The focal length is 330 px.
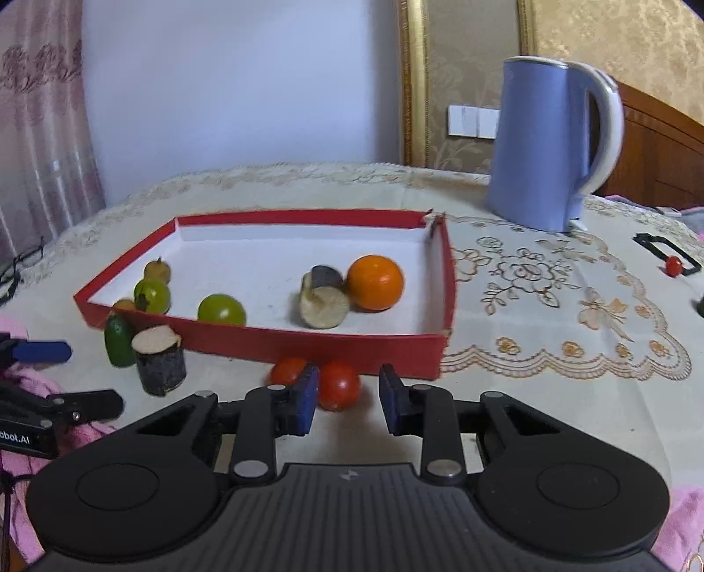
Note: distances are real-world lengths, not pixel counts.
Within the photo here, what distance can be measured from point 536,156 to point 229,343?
390mm

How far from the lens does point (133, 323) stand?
0.672ft

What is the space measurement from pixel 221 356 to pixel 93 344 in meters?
0.135

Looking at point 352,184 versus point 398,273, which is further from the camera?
point 352,184

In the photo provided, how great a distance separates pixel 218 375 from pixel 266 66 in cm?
99.2

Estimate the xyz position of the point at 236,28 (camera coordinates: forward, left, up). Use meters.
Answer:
(0.742, 0.358, 0.843)

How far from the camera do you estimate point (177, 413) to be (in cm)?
7.9

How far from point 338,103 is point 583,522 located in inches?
40.95

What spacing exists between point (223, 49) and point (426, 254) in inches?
39.52

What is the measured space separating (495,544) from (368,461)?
0.387ft

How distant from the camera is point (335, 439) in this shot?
0.512 ft

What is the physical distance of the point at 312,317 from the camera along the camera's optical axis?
224 mm

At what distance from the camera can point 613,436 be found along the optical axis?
130mm

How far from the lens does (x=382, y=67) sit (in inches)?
31.45

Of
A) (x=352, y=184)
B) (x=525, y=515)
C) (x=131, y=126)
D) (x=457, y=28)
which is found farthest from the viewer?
(x=131, y=126)

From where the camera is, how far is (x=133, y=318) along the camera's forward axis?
0.662 feet

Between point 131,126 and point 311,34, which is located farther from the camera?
point 131,126

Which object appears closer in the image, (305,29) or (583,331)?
(583,331)

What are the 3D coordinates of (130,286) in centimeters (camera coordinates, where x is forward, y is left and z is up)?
(29.3, 23.0, 0.8)

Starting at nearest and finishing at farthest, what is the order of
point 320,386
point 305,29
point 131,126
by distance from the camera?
point 320,386 → point 305,29 → point 131,126

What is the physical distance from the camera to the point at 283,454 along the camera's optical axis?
149 mm

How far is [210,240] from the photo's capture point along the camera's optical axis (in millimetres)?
369

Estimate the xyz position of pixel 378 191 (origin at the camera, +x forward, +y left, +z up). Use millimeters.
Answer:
(501, -47, 162)
